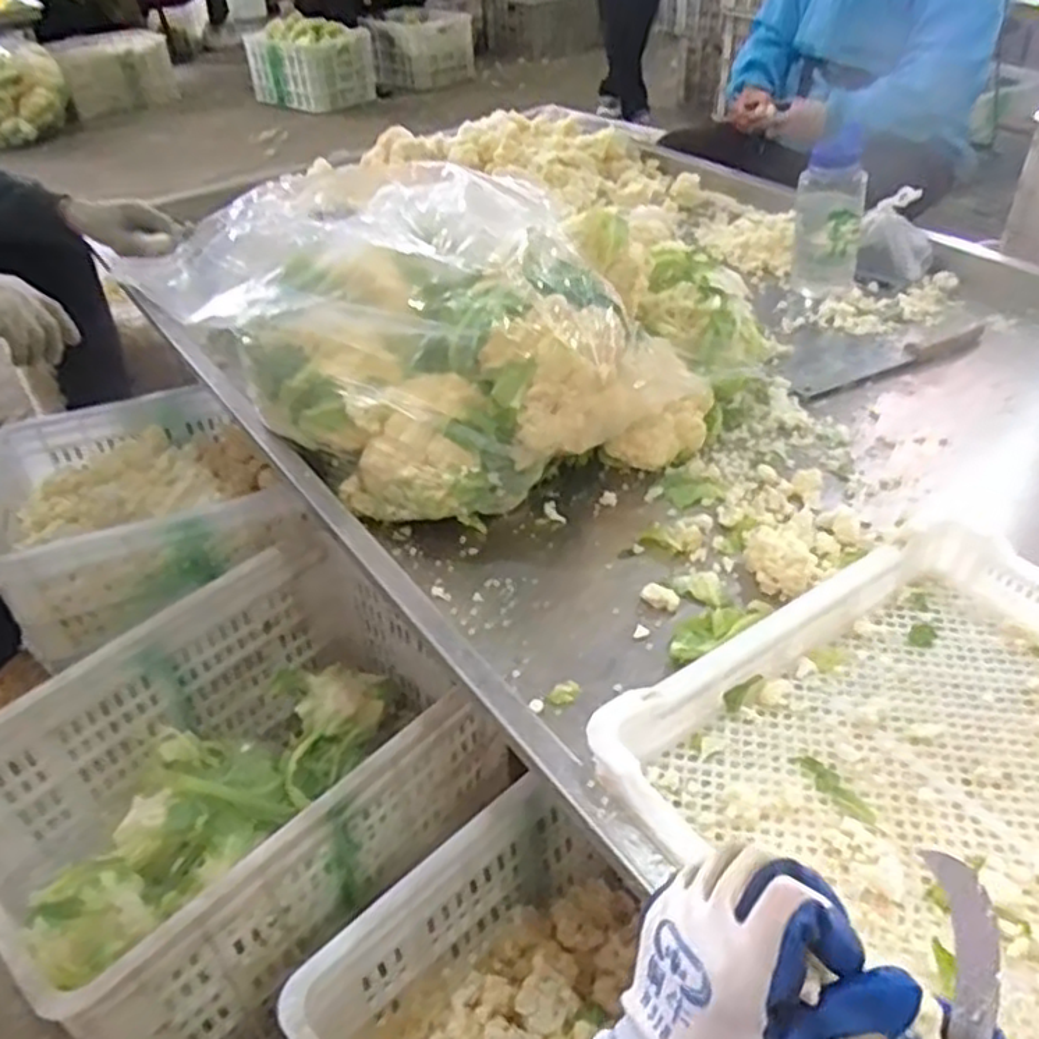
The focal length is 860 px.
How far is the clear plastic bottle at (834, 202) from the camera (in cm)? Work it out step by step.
Endpoints: (837, 131), (819, 296)
Real size ≈ 23.2 cm
Apparent size = √((837 - 819)² + (296 - 131)²) = 166 px
Distance from the camera = focal length × real size / apparent size = 860 × 23.2 / 166 = 120.2 cm
